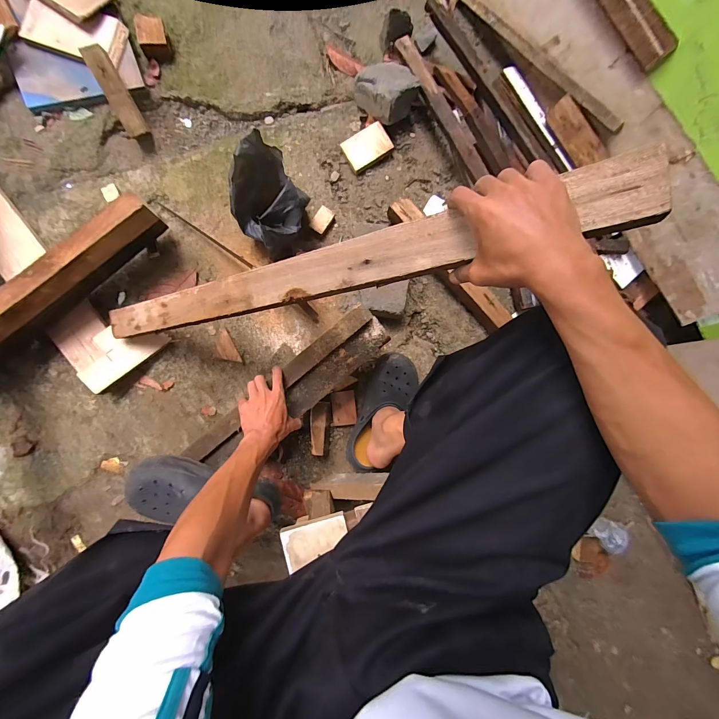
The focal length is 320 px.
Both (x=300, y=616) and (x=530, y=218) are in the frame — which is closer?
(x=530, y=218)

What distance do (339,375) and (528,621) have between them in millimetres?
455

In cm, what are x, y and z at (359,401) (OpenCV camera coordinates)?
(0.1, 10.2, 78.6)

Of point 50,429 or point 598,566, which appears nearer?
point 50,429

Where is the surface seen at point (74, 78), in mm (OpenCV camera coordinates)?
(-636, -627, 722)

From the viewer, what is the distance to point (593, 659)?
0.844m

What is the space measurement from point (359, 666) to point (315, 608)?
0.106 metres

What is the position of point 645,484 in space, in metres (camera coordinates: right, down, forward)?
(0.228, 0.099, 0.258)

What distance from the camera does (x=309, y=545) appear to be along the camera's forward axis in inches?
19.82

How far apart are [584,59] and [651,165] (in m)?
0.738

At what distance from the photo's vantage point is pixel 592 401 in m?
0.273

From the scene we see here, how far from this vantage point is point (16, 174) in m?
0.714

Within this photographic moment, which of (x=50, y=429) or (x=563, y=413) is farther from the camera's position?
(x=50, y=429)

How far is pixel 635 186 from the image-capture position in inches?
10.73

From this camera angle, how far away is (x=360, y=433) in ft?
2.259

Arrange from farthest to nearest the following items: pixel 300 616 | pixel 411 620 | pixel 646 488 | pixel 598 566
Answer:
pixel 598 566 > pixel 300 616 > pixel 411 620 > pixel 646 488

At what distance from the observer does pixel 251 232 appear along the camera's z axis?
0.680 m

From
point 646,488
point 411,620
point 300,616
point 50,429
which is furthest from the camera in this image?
point 50,429

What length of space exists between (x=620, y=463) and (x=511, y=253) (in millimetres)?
201

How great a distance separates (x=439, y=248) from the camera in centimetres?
35.0

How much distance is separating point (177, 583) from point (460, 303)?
2.474ft

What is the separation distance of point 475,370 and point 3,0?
4.063 feet

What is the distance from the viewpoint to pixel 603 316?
0.818ft
